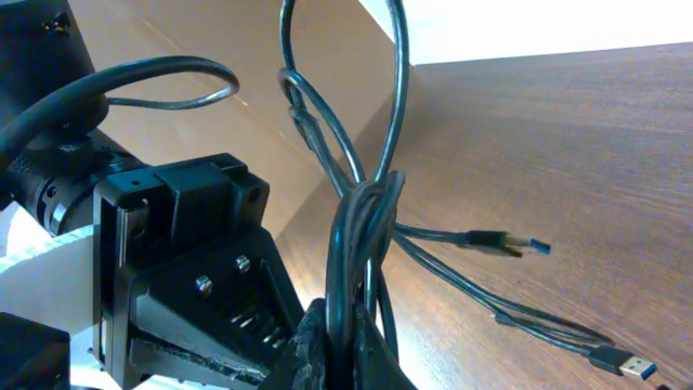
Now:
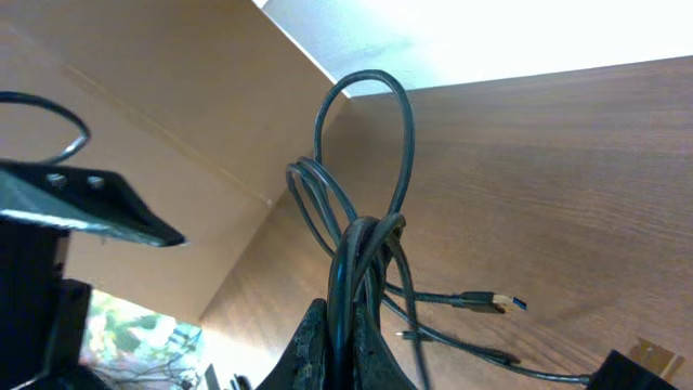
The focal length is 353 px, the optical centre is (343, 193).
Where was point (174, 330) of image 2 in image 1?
hidden
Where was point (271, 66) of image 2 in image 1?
[335, 27]
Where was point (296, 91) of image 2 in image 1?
[358, 55]
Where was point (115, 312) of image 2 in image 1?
hidden
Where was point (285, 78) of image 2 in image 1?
[348, 41]
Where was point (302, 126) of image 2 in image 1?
[362, 93]
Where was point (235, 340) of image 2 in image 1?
hidden
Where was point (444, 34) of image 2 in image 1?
out of view
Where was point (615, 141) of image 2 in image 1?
out of view
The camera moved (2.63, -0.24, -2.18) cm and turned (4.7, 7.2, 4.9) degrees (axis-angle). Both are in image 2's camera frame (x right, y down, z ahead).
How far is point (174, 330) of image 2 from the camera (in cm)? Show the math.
In image 1: hidden, so can't triangulate
Estimated depth ~ 168.0 cm
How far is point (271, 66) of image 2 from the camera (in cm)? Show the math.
In image 1: (335, 27)
Lens distortion: small
With the camera's turn undone = (335, 27) rotated by (-4.7, -7.2, -4.9) degrees = (279, 62)
Parallax in x = 279 - 271 = 8 px, too small to triangulate
Estimated depth ~ 98.8 cm
